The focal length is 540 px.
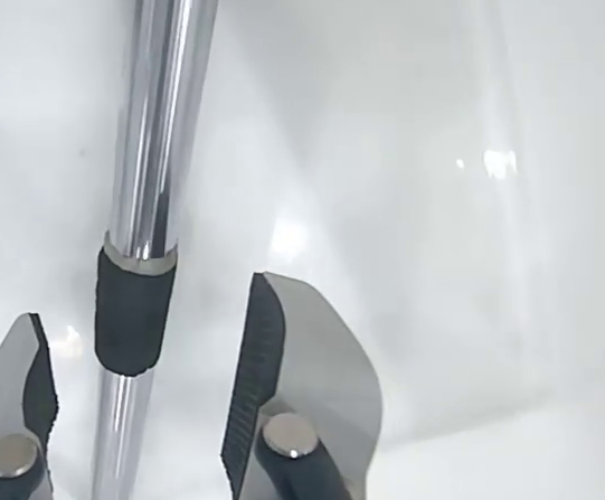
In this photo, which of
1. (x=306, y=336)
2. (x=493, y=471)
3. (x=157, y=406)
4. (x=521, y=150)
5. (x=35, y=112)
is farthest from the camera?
(x=493, y=471)

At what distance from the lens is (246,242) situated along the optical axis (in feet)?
0.513

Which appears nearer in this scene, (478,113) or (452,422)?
(478,113)

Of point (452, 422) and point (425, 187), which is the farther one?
point (452, 422)

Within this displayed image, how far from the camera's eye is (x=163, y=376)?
0.180 m

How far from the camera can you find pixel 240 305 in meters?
0.168

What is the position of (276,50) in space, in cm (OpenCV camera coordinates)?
(-0.6, -4.6, 12.9)

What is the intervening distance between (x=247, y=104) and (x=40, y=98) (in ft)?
0.170

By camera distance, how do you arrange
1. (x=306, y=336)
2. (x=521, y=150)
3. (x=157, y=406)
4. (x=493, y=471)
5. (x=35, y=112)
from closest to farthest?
(x=306, y=336)
(x=35, y=112)
(x=521, y=150)
(x=157, y=406)
(x=493, y=471)

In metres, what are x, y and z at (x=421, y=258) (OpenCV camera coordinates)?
(0.033, 0.003, 0.169)

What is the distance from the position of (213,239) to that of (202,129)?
0.033m

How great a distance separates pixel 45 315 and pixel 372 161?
111 mm

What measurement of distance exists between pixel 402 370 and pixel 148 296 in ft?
0.319

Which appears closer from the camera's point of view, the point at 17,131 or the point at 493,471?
the point at 17,131

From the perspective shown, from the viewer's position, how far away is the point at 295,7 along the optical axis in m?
0.124

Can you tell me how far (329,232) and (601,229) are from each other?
0.249ft

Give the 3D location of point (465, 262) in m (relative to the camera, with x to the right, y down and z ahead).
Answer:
(0.046, 0.004, 0.172)

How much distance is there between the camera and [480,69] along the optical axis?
0.140 meters

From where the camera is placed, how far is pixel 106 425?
16.6cm

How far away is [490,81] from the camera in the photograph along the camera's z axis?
0.142m

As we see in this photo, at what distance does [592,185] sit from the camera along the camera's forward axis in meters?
0.161

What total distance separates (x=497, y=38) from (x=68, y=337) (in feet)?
0.484

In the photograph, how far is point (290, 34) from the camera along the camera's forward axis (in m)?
0.128
